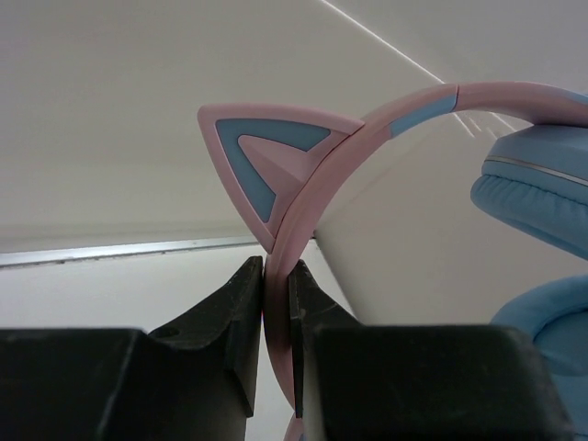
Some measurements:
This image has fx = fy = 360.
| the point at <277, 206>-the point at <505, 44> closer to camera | point at <277, 206> |
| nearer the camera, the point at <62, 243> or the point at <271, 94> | point at <271, 94> |
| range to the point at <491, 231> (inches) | 33 |
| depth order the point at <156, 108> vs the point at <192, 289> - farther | point at <192, 289> |
